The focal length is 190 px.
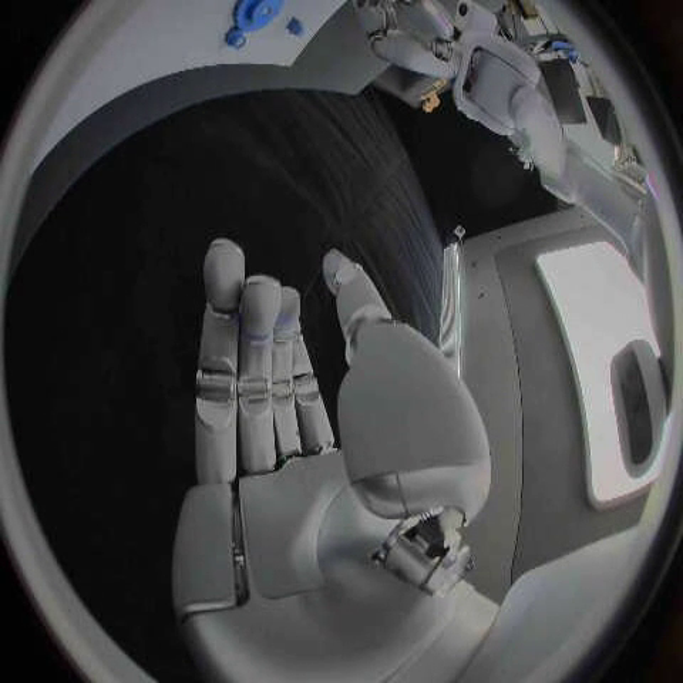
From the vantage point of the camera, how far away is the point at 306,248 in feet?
2.46

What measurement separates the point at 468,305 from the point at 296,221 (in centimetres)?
182.1

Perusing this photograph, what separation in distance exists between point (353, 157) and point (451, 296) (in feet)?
5.13

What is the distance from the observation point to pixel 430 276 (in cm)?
184.2

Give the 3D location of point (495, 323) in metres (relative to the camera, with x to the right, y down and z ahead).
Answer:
(1.445, -0.124, 1.387)

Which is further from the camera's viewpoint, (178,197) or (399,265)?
(399,265)

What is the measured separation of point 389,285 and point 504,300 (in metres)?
1.27

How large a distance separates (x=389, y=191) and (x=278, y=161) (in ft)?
3.61

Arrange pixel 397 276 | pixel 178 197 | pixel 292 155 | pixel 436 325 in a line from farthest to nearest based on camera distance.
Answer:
1. pixel 436 325
2. pixel 397 276
3. pixel 292 155
4. pixel 178 197

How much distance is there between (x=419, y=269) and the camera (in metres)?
1.64

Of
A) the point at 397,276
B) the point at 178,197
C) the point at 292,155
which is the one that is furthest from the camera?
the point at 397,276

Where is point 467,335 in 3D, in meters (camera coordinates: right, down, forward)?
(1.230, -0.043, 1.559)

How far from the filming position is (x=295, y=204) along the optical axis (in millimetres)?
721

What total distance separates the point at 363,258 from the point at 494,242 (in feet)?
6.75

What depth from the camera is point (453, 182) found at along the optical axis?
1.91 metres

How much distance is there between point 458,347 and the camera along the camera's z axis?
156.7cm

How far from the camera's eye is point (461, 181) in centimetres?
183.5

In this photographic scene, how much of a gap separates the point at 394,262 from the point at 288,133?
3.162 feet

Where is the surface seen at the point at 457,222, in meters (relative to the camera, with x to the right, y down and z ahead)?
(1.670, -1.303, 2.155)

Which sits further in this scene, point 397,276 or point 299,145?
point 397,276

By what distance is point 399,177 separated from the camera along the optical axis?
1649 mm

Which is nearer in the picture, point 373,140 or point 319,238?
point 319,238

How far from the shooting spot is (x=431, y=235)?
2103 mm
